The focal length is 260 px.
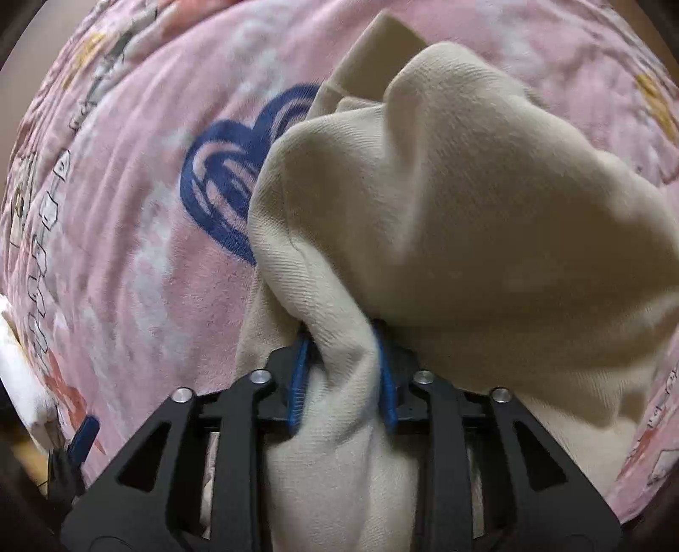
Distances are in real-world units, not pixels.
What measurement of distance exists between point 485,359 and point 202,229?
0.160 meters

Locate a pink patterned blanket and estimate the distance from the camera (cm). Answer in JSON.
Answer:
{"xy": [140, 238], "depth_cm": 14.0}

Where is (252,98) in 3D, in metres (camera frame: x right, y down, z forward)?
(-0.052, -0.098, 0.127)

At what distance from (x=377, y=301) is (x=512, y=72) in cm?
16.3

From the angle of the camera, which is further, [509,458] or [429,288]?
[429,288]

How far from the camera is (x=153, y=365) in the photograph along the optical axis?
0.145 m

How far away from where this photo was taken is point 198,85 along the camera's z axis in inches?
5.09

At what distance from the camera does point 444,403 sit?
0.209 ft

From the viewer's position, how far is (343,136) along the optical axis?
0.093 metres

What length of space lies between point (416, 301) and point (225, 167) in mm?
121

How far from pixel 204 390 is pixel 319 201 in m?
0.139

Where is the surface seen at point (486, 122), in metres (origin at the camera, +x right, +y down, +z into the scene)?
(0.042, -0.041, 0.059)

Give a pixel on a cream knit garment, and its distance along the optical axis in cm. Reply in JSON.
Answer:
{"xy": [467, 204], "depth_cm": 7.0}

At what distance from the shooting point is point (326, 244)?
0.103m

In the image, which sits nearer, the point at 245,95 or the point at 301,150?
the point at 301,150

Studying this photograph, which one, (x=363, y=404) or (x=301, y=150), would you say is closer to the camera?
(x=363, y=404)

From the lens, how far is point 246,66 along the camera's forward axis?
12.5cm

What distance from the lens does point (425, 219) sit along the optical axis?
7.9 cm

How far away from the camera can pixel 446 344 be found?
104 mm
